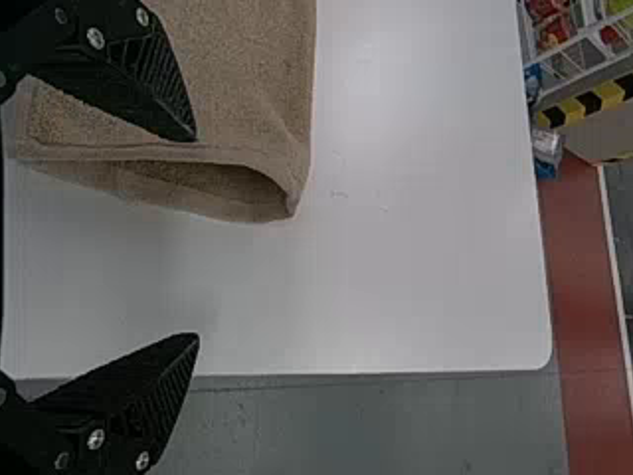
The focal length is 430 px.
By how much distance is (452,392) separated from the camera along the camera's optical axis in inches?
60.05

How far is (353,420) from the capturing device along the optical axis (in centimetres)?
126.8

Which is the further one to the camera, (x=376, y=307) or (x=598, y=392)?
(x=598, y=392)

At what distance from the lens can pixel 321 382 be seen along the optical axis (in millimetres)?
1241

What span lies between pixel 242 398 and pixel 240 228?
0.916m

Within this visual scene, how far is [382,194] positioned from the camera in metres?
0.374

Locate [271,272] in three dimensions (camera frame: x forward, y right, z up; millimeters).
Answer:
(300, -30, -24)

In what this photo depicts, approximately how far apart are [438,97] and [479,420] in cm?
150.3

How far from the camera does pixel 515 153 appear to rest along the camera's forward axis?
52.0 cm

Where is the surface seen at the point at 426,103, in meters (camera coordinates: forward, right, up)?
(0.434, 0.114, 0.138)

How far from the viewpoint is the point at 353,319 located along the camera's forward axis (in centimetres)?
33.0

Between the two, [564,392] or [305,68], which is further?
[564,392]

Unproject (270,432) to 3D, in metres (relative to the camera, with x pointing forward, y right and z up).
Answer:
(1.124, -0.117, -0.503)

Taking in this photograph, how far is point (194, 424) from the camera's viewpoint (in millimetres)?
1029

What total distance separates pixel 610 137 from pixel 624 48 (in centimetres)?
81.5

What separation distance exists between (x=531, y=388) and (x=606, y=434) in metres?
0.818

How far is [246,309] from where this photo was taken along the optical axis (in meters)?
0.284

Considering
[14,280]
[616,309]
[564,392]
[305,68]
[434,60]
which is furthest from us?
[616,309]

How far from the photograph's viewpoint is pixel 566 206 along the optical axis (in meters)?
2.464

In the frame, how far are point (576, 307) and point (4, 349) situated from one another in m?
2.624

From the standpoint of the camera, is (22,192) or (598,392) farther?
(598,392)

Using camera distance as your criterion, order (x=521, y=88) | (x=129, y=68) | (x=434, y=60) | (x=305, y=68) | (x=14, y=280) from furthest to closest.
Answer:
(x=521, y=88), (x=434, y=60), (x=305, y=68), (x=14, y=280), (x=129, y=68)

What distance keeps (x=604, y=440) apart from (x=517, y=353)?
2351mm
